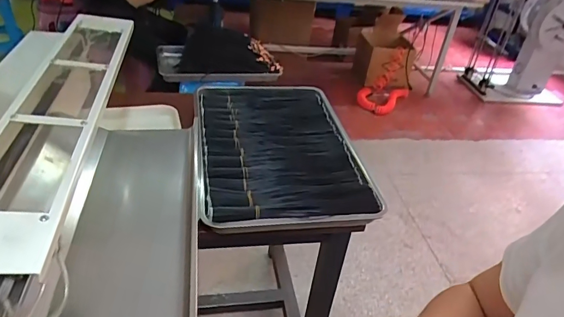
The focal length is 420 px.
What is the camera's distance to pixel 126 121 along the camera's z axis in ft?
3.711

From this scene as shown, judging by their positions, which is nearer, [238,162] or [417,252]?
[238,162]

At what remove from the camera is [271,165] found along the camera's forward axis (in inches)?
38.64

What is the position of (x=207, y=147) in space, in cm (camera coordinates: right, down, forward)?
(-18.2, -2.6, 101.5)

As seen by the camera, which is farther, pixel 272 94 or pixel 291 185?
pixel 272 94

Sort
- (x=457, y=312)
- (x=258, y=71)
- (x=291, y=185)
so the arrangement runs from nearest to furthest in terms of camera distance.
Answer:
(x=457, y=312) < (x=291, y=185) < (x=258, y=71)

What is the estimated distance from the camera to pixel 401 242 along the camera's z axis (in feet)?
6.240

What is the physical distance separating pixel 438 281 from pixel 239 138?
1.181m

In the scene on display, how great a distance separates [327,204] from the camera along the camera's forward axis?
841mm

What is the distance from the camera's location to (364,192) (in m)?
0.893

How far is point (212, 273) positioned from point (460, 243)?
46.08 inches

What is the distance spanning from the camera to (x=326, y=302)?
111.1 centimetres

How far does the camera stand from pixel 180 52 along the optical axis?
2175 mm

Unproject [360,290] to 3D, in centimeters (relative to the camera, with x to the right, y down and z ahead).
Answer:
(30.8, 51.9, 163.6)

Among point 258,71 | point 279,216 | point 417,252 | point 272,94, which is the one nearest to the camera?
point 279,216

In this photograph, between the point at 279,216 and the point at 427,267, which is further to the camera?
the point at 427,267

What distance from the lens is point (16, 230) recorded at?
471 millimetres

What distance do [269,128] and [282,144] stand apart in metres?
0.073

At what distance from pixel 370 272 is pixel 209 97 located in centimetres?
100.6

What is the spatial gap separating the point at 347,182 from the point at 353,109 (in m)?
1.940

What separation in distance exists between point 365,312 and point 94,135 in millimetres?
1167

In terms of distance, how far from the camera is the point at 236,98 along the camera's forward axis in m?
1.210

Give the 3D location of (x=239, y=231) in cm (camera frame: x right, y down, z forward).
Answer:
(-8.4, 14.3, 81.3)
